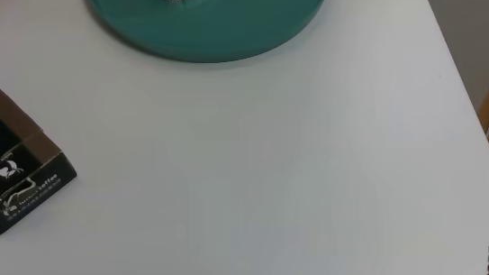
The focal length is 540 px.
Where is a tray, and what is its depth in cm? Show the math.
Location: (217, 31)
Edges: (93, 15), (314, 15)
Apparent size = 314 - 93 = 221 px
Physical size ~ 16.9 cm
Distance = focal length * physical size / apparent size = 540 * 16.9 / 221 = 41.3 cm
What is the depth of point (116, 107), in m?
0.37
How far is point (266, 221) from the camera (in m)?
0.33
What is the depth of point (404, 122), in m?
0.37
